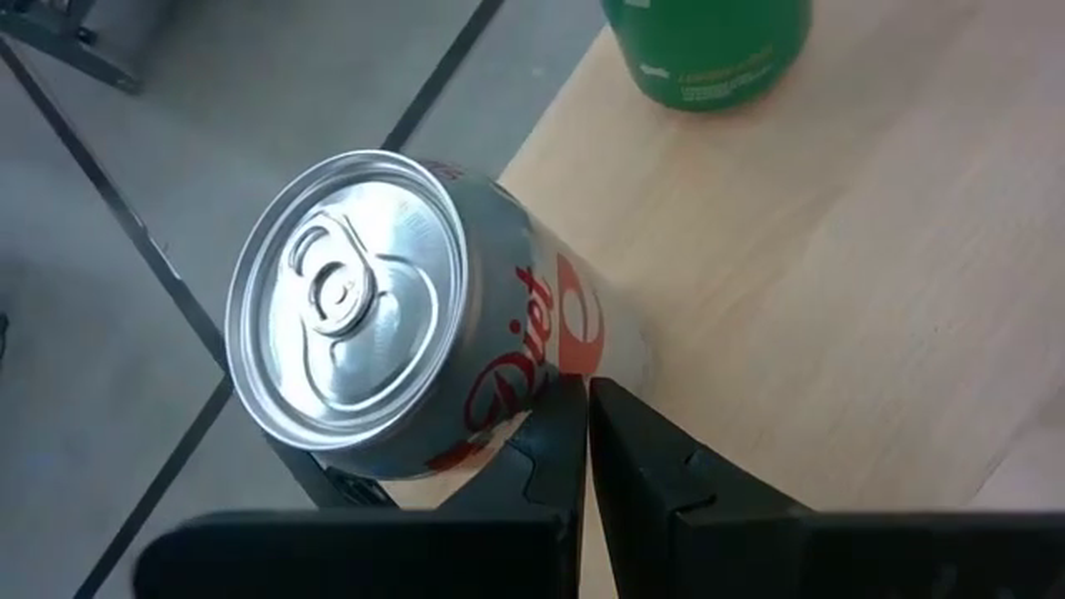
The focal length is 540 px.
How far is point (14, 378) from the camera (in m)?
2.116
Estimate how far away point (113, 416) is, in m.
1.840
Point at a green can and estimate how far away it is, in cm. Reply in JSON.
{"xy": [708, 49], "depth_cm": 16.0}
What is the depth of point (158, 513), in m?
1.665
